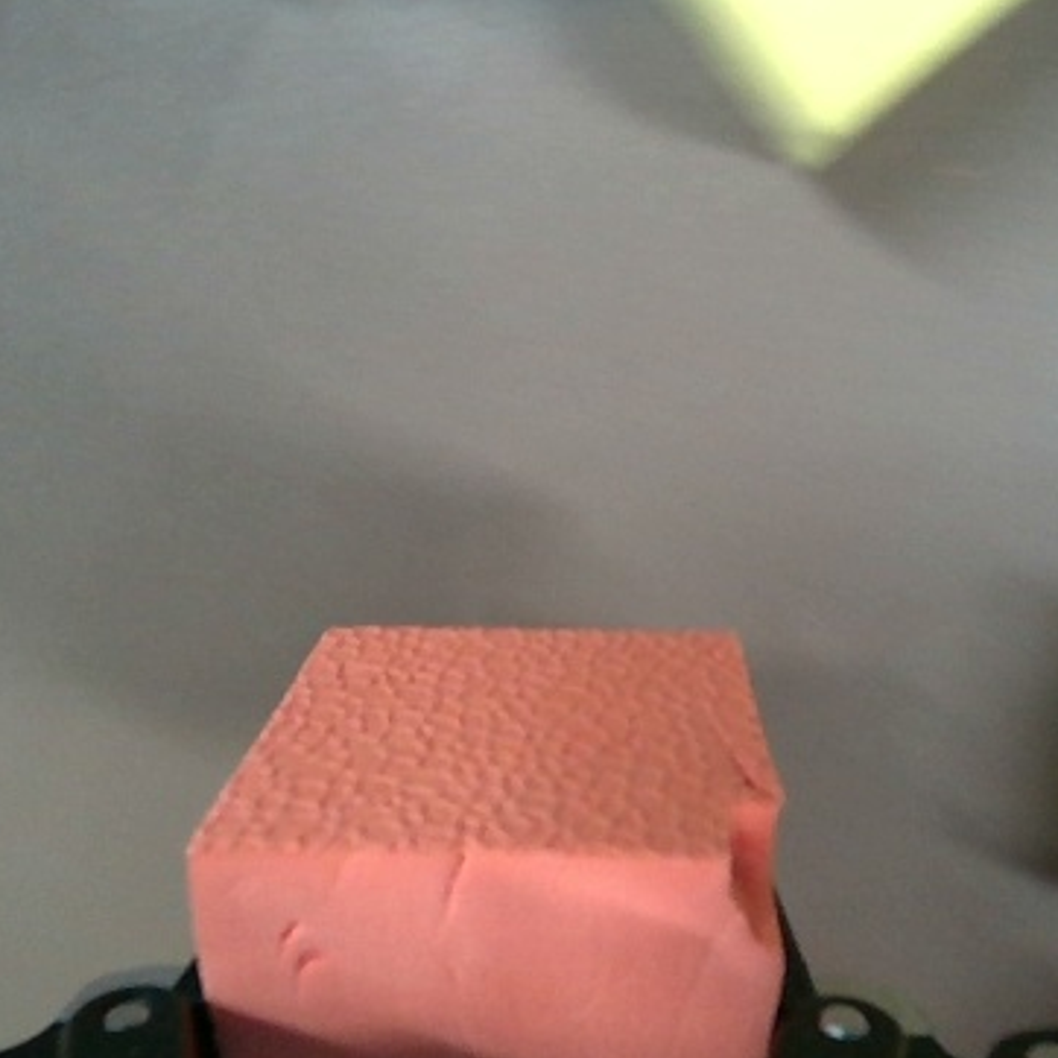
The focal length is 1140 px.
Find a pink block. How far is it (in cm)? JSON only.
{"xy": [483, 857], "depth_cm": 11.4}
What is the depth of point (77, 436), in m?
0.232
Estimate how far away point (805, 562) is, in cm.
22.1
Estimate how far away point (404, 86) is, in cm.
20.8
